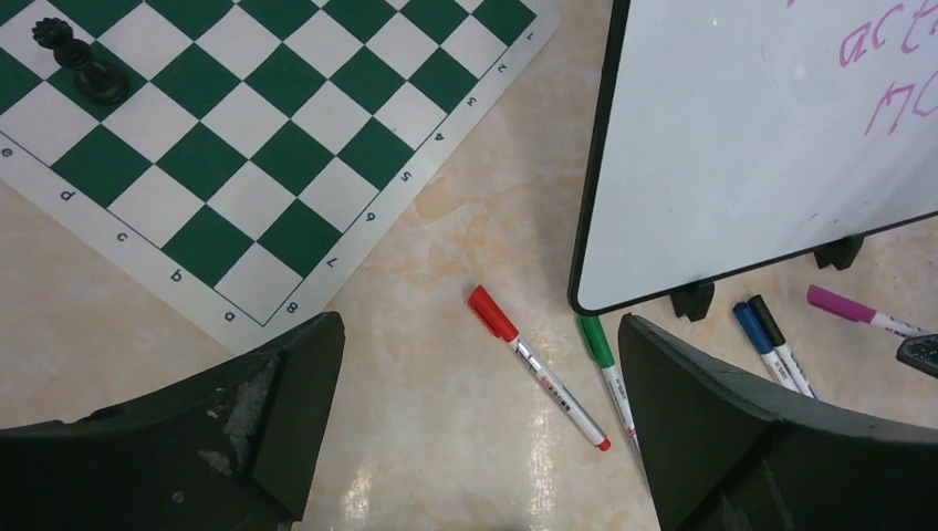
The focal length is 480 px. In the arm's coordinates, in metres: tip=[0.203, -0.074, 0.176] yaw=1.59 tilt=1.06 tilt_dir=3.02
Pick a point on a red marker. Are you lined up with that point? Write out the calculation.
Red marker: pixel (537, 365)
Going straight down, the gripper lands at: (411, 338)
Offset right in the picture ≈ 0.082 m
Offset up in the picture ≈ -0.017 m
Picture right, in the arm's axes = (cos(yaw), sin(yaw)) = (cos(1.59), sin(1.59)) = (-0.019, 1.000)
Picture up, in the arm's axes = (-sin(yaw), cos(yaw)) = (-1.000, -0.019)
Move = offset right · picture right + offset up · picture up = 0.082 · (-0.019, 1.000) + (-0.017) · (-1.000, -0.019) = (0.015, 0.082) m
Target = tip + move = (0.203, -0.074) + (0.015, 0.082) = (0.218, 0.008) m
Distance to move = √(0.015² + 0.082²) = 0.083 m
Lined up (within 0.02 m)? 0.083 ≥ 0.02, so no
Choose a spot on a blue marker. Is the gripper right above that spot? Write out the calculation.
Blue marker: pixel (763, 343)
Going straight down, the gripper lands at: (411, 338)
Offset right in the picture ≈ 0.266 m
Offset up in the picture ≈ -0.001 m
Picture right, in the arm's axes = (cos(yaw), sin(yaw)) = (cos(1.59), sin(1.59)) = (-0.019, 1.000)
Picture up, in the arm's axes = (-sin(yaw), cos(yaw)) = (-1.000, -0.019)
Move = offset right · picture right + offset up · picture up = 0.266 · (-0.019, 1.000) + (-0.001) · (-1.000, -0.019) = (-0.004, 0.266) m
Target = tip + move = (0.203, -0.074) + (-0.004, 0.266) = (0.199, 0.192) m
Distance to move = √((-0.004)² + 0.266²) = 0.266 m
Lined up (within 0.02 m)? 0.266 ≥ 0.02, so no
